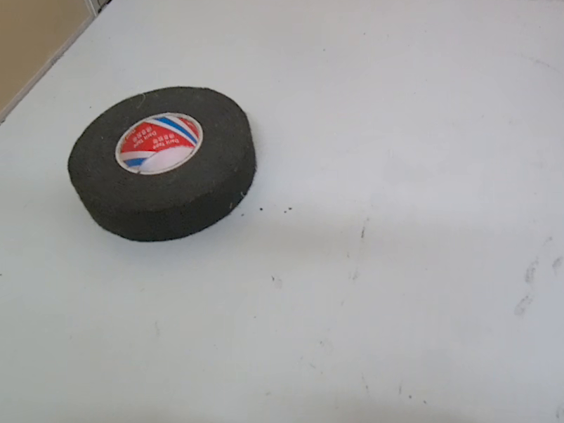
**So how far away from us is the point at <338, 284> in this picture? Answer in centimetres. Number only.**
19.5

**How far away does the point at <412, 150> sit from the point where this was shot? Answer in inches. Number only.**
9.7

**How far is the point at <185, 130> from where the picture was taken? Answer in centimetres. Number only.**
24.6

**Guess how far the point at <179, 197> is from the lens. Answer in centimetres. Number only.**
21.5

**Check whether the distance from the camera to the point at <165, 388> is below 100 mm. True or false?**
false

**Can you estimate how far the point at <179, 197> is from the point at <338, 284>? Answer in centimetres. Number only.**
8.0

